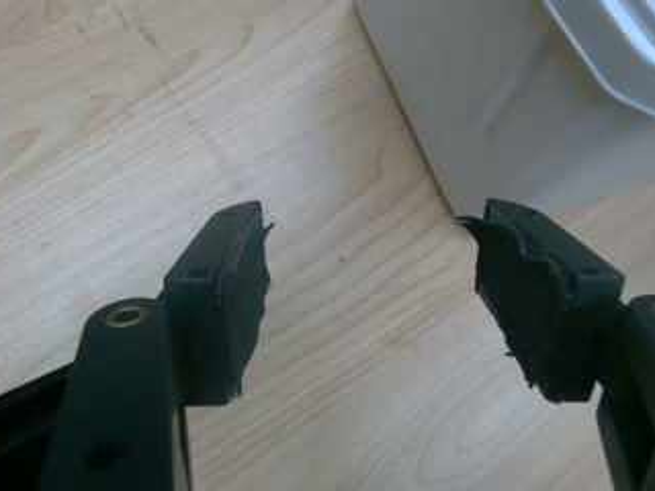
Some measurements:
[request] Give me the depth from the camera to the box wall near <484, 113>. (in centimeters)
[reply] 15.3 centimeters from the camera.
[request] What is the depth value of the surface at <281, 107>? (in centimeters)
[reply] 22.8 centimeters, roughly.
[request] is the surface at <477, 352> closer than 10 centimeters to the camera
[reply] Nope
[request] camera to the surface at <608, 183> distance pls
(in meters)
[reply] Roughly 0.181 meters.
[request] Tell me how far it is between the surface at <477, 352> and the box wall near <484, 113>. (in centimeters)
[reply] 10.8 centimeters
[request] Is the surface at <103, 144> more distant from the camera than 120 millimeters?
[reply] Yep
